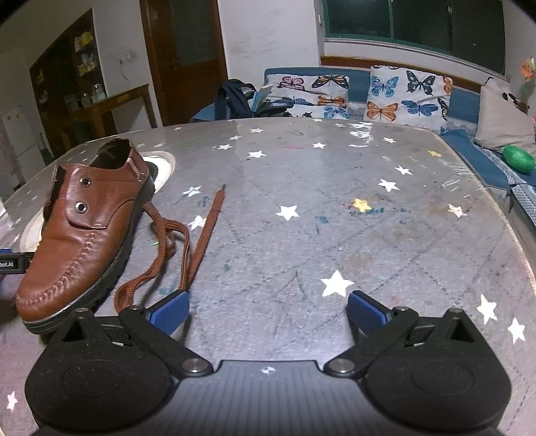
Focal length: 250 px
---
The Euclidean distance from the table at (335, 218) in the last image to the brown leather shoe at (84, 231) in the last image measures 229 millimetres.
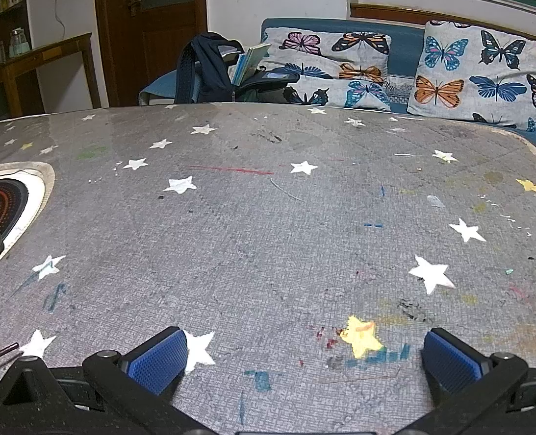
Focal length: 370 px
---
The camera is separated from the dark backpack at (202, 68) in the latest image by 1123 millimetres.
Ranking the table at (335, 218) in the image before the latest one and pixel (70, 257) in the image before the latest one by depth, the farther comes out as the table at (335, 218) in the image before the latest one.
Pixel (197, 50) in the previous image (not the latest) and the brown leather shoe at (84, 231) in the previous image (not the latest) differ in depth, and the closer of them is the brown leather shoe at (84, 231) in the previous image (not the latest).
